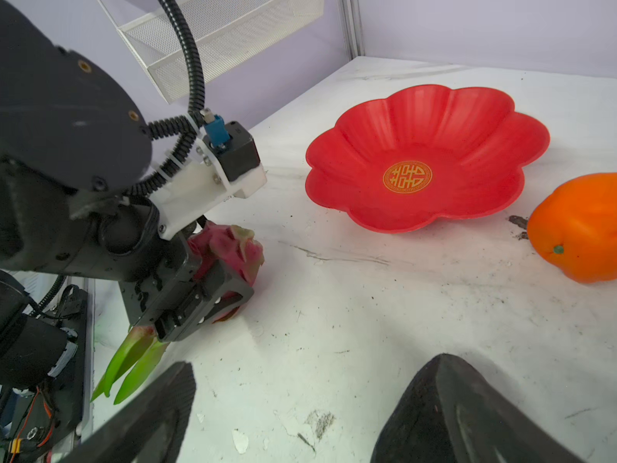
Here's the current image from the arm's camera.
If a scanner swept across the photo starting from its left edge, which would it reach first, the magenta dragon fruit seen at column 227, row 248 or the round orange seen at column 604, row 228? the magenta dragon fruit
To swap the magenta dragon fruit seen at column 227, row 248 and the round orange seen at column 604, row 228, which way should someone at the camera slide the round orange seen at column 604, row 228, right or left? left
